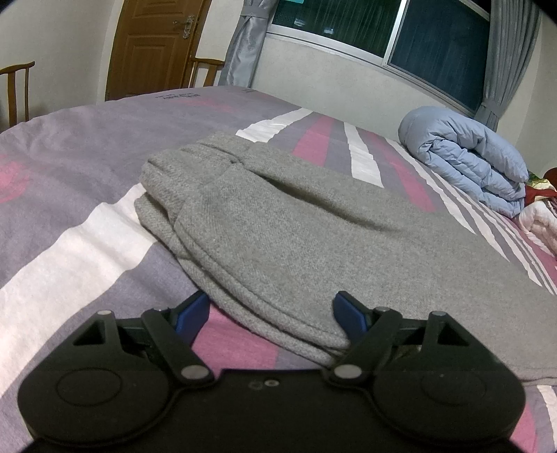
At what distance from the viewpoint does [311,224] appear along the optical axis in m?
0.181

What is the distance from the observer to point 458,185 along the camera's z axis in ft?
2.348

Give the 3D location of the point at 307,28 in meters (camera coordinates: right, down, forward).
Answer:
(0.225, -1.369, 1.257)

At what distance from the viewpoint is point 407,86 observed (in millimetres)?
1304

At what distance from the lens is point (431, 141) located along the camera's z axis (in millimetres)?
706

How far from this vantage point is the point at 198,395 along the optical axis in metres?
0.051

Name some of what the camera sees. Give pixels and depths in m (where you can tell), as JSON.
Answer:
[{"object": "grey pants", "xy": [296, 237], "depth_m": 0.165}, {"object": "brown door", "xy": [157, 45], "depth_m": 1.294}, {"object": "striped bedspread", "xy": [70, 195], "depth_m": 0.158}, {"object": "folded blue quilt", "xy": [467, 157], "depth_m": 0.688}, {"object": "wooden chair", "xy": [12, 96]}, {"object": "window", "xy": [435, 45]}]

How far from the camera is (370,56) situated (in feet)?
4.178

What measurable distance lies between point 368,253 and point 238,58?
1.560 m

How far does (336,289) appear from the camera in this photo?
0.146 metres

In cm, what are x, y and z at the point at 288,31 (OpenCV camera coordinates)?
(9.6, -134.0, 126.4)

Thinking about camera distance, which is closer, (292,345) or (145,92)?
(292,345)

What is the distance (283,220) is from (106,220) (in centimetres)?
12.4

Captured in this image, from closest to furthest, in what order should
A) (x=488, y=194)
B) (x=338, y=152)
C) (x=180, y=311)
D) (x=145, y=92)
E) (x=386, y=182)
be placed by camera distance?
(x=180, y=311) < (x=386, y=182) < (x=338, y=152) < (x=488, y=194) < (x=145, y=92)

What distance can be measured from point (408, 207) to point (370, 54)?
1604mm

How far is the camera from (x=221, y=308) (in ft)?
0.422

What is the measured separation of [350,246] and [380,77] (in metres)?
1.664

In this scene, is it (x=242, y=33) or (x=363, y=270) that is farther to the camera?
(x=242, y=33)
